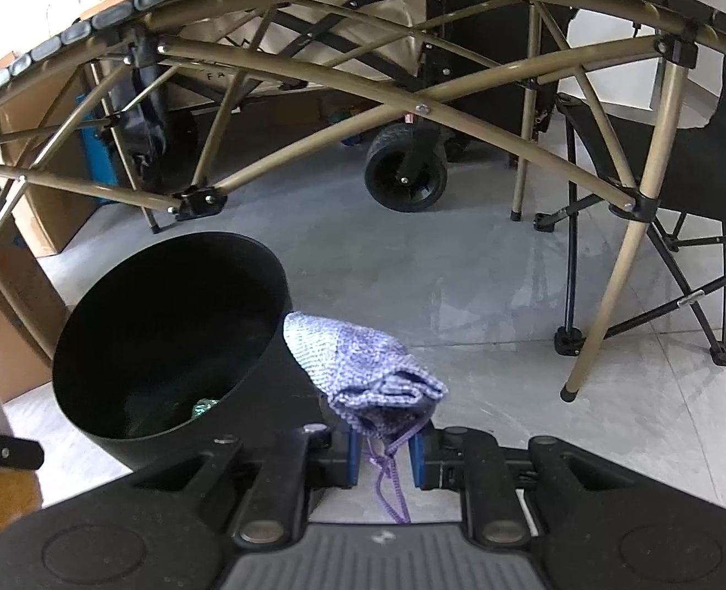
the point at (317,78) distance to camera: 252 mm
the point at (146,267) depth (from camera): 371 mm
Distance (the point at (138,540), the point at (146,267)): 377 mm
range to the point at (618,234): 755 mm
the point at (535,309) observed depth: 627 mm
